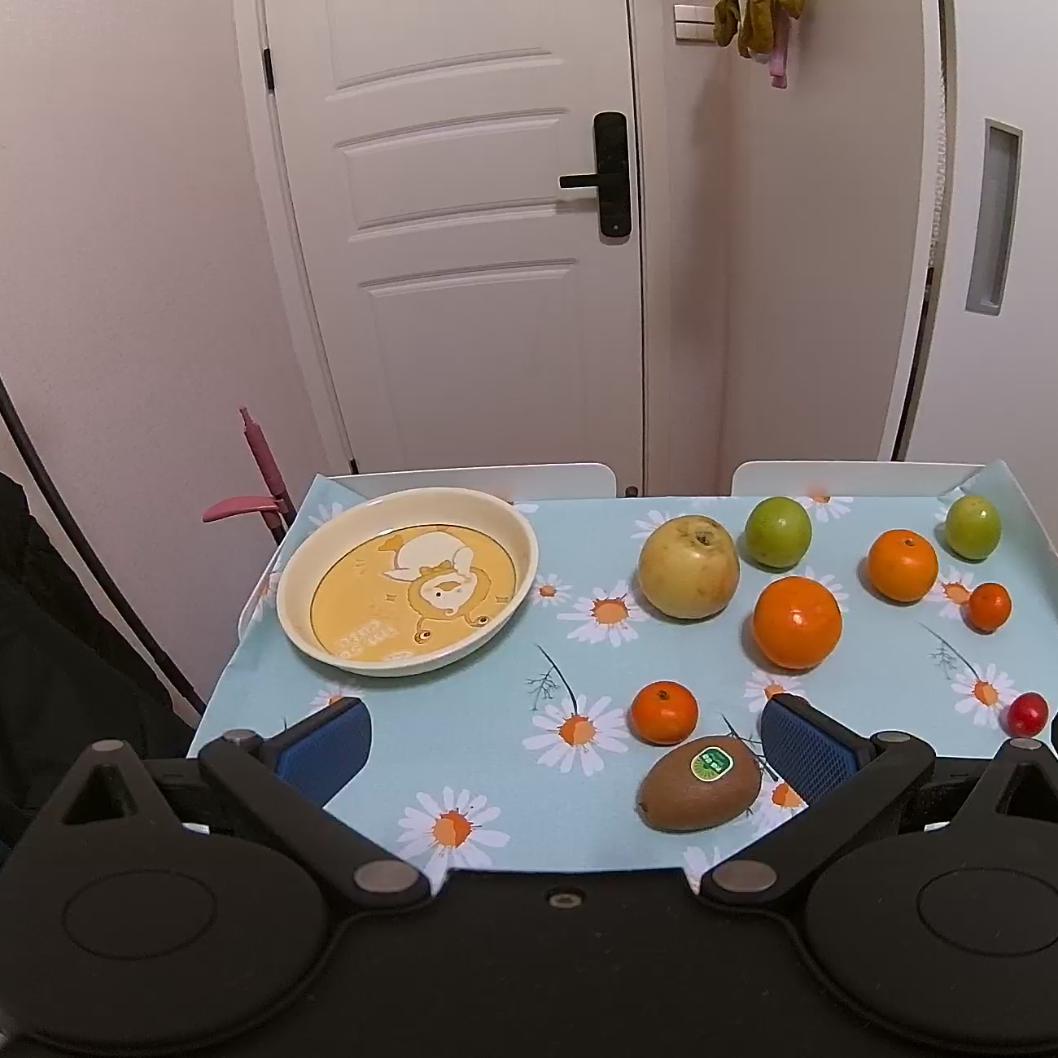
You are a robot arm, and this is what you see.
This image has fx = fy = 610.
Q: Quick check: the yellow apple wider than 0.1 metres? Answer yes or no.
A: No.
Q: What's the z-distance of the plate from the camera in m?
A: 0.466
Q: How far from the yellow apple at (688, 570) is the plate at (413, 578) in m?
A: 0.214
Q: which is nearer, the yellow apple or the kiwi
A: kiwi
